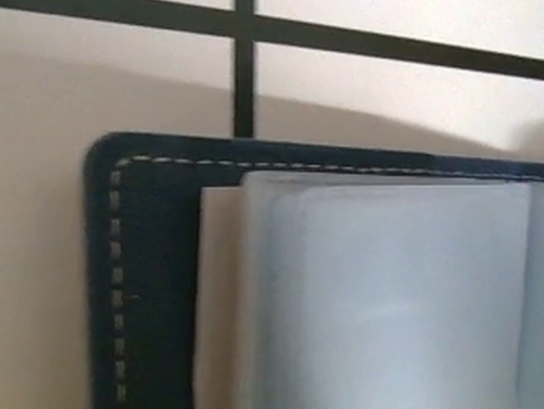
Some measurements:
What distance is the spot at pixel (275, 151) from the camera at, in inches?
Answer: The camera is 4.2 inches from the spot at pixel (275, 151).
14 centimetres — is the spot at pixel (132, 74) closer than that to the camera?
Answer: Yes
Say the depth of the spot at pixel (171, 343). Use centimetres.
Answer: It's 9.8 centimetres away.
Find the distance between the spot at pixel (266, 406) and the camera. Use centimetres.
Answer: Approximately 9.8 centimetres.
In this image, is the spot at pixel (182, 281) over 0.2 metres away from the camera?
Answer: No
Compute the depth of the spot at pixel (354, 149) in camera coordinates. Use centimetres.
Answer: Close to 11.8 centimetres.
